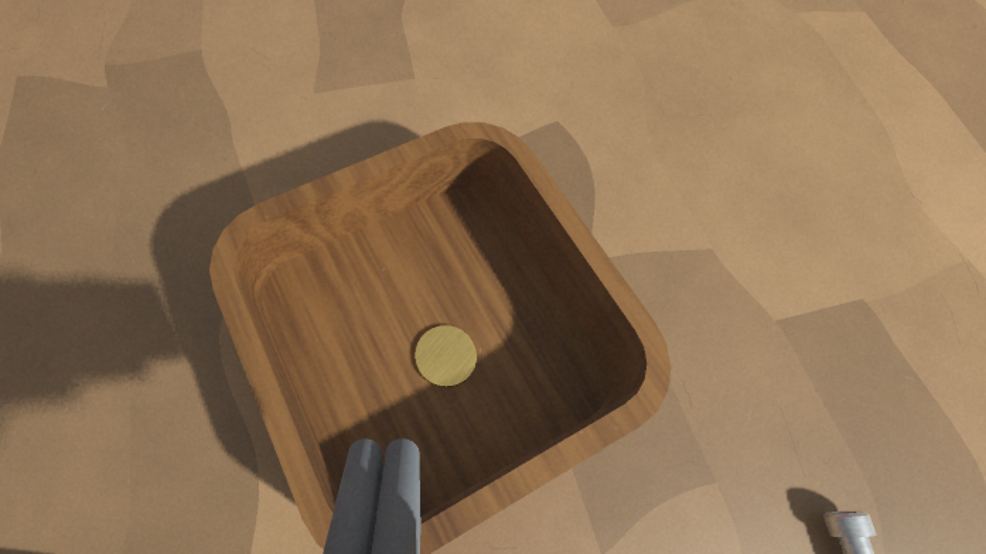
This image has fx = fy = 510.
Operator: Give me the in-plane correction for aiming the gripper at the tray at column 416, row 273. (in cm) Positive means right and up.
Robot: (0.2, 0.7)
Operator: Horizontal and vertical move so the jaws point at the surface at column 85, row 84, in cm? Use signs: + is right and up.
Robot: (-15.3, 8.0)
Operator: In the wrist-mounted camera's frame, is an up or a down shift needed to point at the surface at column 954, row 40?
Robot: up
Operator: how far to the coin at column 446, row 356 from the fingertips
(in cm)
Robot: 9.0
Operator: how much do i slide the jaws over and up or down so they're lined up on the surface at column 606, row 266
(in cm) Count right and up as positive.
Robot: (6.6, 2.0)
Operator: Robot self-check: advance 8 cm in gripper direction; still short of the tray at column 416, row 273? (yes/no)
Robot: Yes
